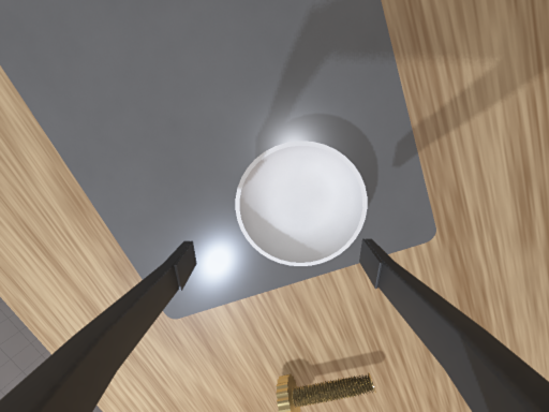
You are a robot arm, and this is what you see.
straight-line distance the bowl at 301,203 to the bolt at 318,392 (inches):
7.3
nearer to lens (the bowl at 301,203 / the spot at pixel 247,292):
bowl at 301,203
the bolt at 318,392 depth value (inches):
8.2
the spot at pixel 18,330 z-depth (inches):
14.1
the spot at pixel 417,122 distance from the spot at pixel 469,87 (inches):
1.4
the spot at pixel 296,325 z-depth (inches):
8.5
